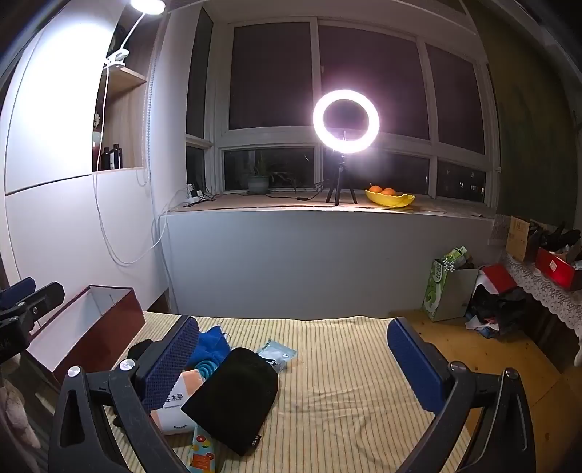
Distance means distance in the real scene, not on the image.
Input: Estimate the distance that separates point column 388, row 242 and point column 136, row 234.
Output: 92.6 cm.
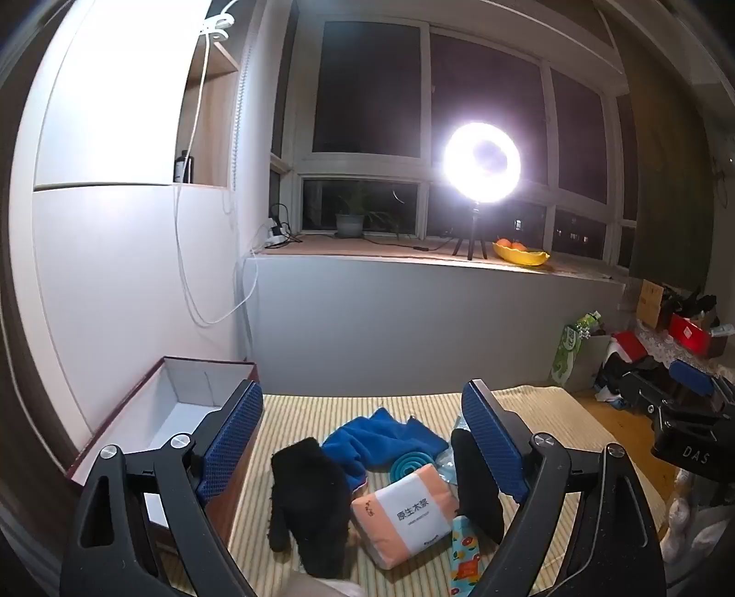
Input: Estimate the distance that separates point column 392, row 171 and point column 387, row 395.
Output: 110.6 cm.
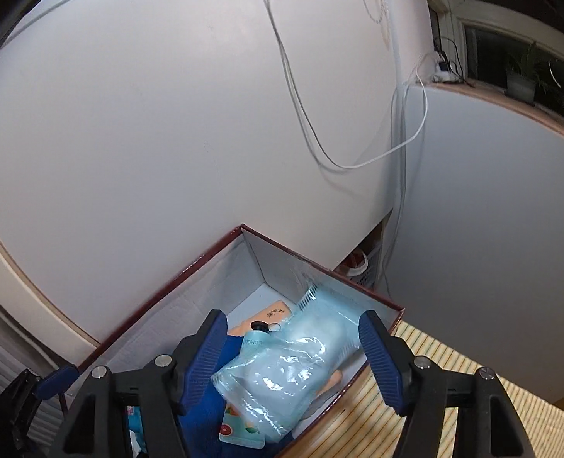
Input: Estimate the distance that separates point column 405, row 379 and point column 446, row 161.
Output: 49.4 cm.
